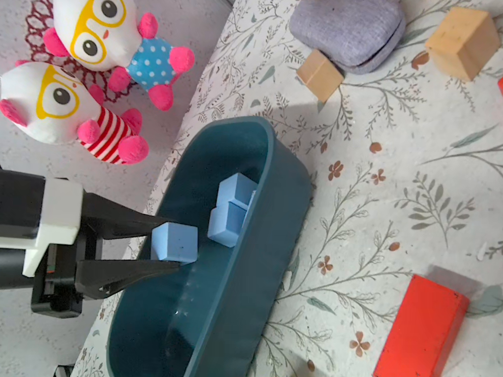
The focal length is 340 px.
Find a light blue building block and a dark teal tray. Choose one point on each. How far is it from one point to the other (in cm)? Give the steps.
Light blue building block: pixel (172, 237), depth ≈ 28.1 cm
Dark teal tray: pixel (192, 317), depth ≈ 36.6 cm
Difference in the image plane ≈ 8.5 cm
Depth difference = 36.6 − 28.1 = 8.5 cm
Straight-line distance = √(difference in the image plane² + depth difference²) = √(8.5² + 8.5²) = 12.0 cm
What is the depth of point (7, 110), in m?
0.422
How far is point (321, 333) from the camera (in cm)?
24.7
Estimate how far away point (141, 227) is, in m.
0.281
